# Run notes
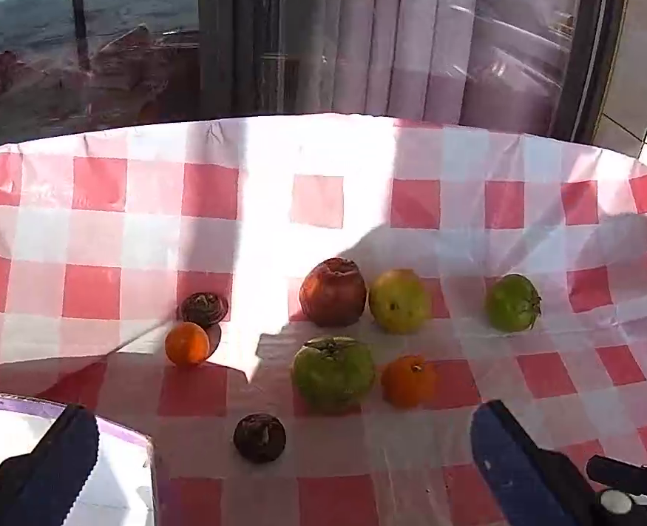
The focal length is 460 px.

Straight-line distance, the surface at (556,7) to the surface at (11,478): 80.7 centimeters.
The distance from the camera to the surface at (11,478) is 6.6 centimeters.
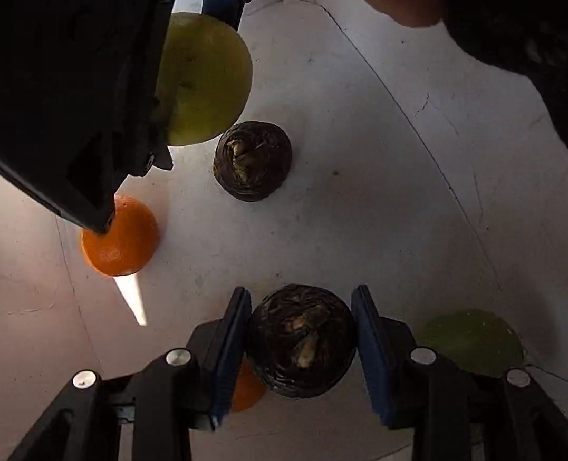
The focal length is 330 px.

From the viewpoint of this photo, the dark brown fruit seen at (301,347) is 9.5 centimeters away.
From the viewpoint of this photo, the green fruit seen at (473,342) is 10.2 centimeters away.
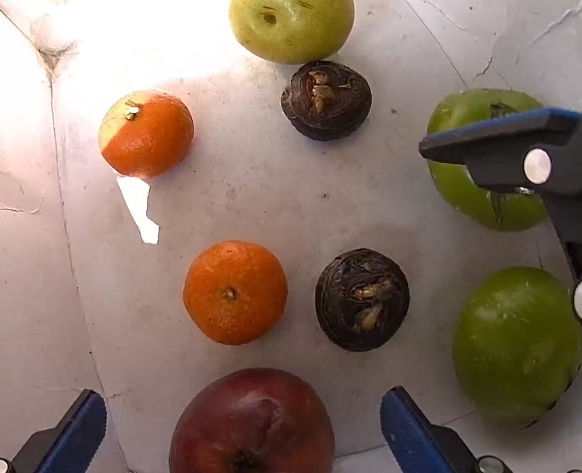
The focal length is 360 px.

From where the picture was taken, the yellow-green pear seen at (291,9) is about 14.4 centimeters away.
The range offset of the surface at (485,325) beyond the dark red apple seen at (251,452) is 2.4 centimeters.
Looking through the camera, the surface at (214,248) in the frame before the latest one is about 17.5 centimeters away.
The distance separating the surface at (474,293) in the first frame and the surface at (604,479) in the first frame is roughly 27.5 centimeters.
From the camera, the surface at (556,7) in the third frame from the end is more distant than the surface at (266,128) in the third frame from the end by 15.8 centimeters.
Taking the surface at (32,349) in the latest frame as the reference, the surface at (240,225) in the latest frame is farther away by 6.1 centimeters.
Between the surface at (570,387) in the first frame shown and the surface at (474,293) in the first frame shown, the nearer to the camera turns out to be the surface at (570,387) in the first frame shown.
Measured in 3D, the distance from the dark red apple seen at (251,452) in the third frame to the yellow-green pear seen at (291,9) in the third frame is 18.1 centimeters.
